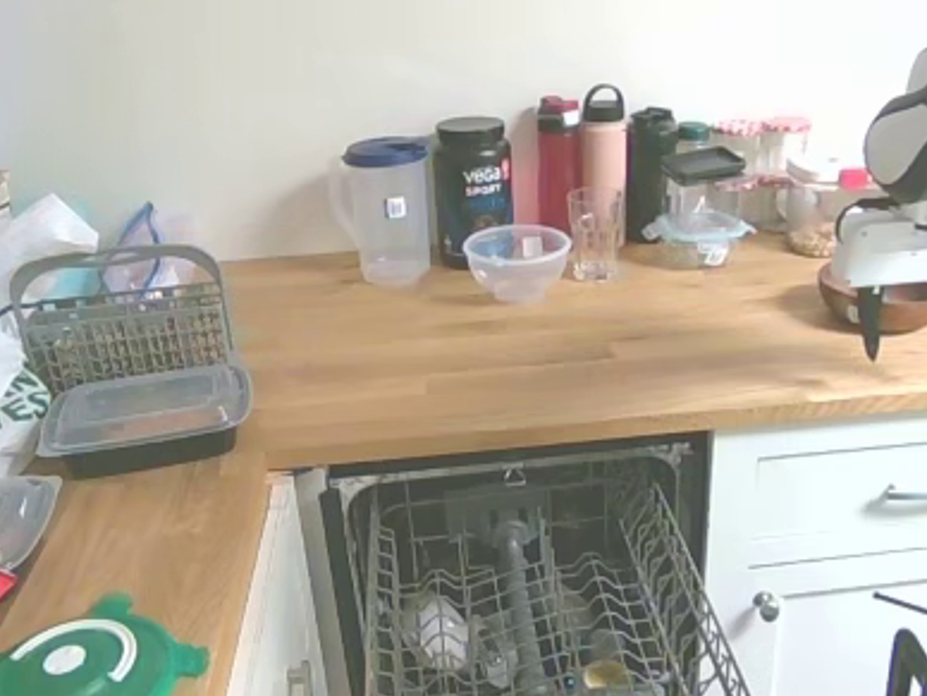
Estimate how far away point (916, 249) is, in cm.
101.6
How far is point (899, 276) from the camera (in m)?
1.027
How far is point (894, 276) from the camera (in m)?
1.026
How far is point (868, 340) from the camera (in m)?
1.077
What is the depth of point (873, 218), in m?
1.007
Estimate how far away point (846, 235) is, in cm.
101.3
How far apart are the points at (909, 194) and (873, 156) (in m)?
0.049
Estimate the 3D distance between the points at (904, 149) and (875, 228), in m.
0.166
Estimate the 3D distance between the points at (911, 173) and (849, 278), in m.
0.194
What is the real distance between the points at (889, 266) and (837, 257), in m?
0.055
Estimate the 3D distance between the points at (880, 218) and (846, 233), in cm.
3.7
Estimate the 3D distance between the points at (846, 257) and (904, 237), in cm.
6.4
